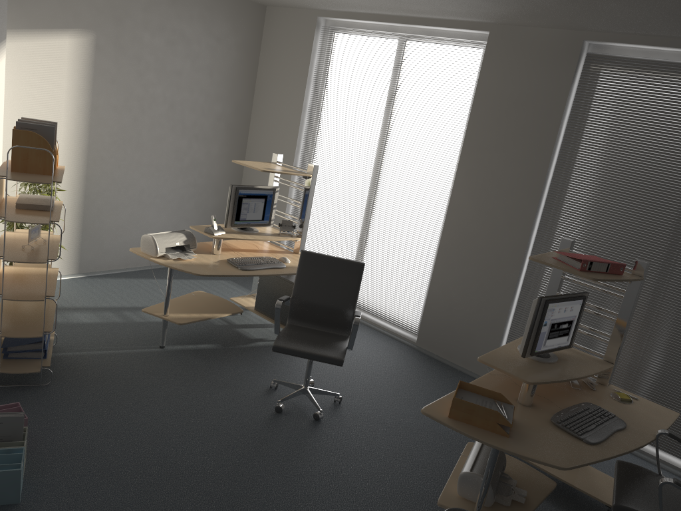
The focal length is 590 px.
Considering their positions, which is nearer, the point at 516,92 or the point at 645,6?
the point at 645,6

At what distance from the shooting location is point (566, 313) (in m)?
3.53

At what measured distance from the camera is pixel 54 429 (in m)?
3.49

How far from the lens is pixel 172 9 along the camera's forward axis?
5.77 meters

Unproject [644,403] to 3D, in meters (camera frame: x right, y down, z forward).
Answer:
(1.86, 0.91, 3.62)

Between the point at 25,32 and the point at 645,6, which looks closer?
the point at 645,6

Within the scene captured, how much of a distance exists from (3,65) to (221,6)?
2.73 meters

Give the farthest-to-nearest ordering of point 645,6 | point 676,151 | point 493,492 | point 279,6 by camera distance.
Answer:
point 279,6, point 676,151, point 645,6, point 493,492

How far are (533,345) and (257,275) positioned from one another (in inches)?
85.8

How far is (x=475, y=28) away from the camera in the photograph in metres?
5.04

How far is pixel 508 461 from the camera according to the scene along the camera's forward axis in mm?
3551

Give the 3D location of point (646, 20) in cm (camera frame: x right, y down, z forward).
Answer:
(195, -149, 375)

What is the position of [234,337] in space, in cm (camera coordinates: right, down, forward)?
(-93, 72, 518)

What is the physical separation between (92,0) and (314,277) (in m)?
3.23

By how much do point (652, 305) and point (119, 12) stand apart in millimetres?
5165

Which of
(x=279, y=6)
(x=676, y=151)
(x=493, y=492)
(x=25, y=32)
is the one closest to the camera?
(x=493, y=492)

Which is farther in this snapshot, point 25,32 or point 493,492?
point 25,32

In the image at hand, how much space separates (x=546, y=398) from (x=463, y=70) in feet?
10.4

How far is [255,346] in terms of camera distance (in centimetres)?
507

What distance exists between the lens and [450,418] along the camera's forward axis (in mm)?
2990

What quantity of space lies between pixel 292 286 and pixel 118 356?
1528 mm

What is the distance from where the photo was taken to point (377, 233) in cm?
598

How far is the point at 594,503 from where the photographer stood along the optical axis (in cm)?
378
